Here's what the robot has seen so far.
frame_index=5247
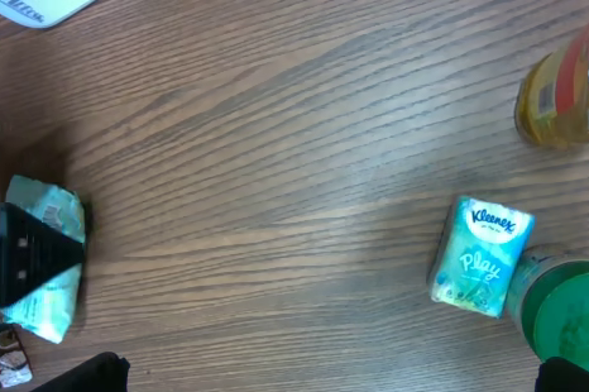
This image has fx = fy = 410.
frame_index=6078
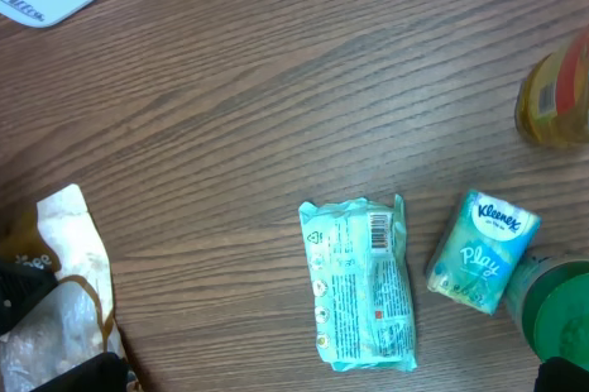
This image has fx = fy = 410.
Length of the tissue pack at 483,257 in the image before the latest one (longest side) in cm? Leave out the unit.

7.5

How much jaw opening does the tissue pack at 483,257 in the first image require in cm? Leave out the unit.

5.0

